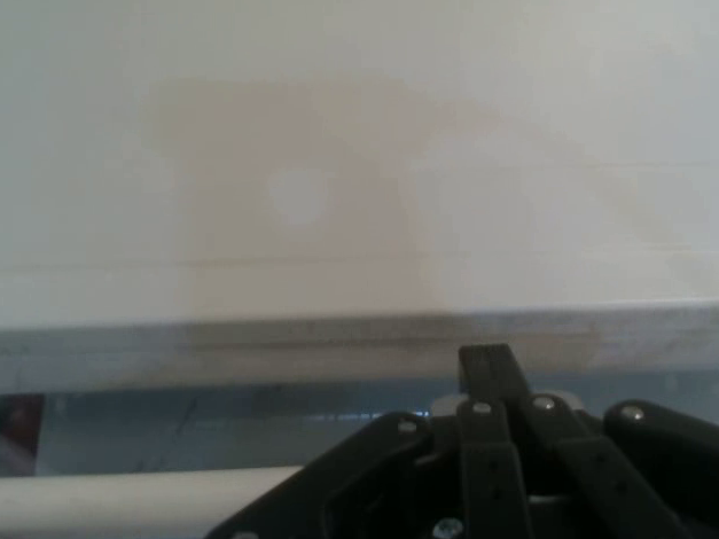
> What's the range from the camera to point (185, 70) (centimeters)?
27
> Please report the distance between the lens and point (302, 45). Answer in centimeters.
27
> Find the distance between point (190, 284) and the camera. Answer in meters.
0.22
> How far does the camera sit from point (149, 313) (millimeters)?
218
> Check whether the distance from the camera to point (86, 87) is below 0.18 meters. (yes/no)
No
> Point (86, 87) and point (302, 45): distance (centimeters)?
8
